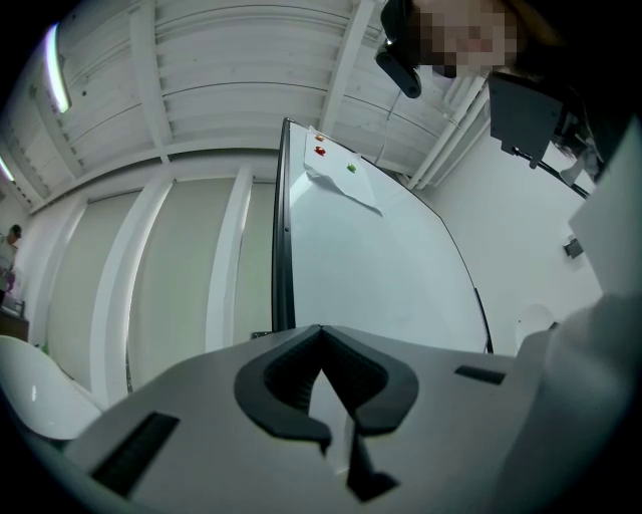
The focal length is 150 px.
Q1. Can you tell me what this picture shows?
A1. A wide-angle view past a gripper's dark jaws shows a large whiteboard with a sheet of paper held near its top by small colored pieces, with a person partly visible at the upper right.

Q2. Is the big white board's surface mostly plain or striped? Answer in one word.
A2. Plain

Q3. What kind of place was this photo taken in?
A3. It looks like a bright indoor room with white walls and a white beamed ceiling.

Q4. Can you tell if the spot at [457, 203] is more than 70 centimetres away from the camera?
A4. yes

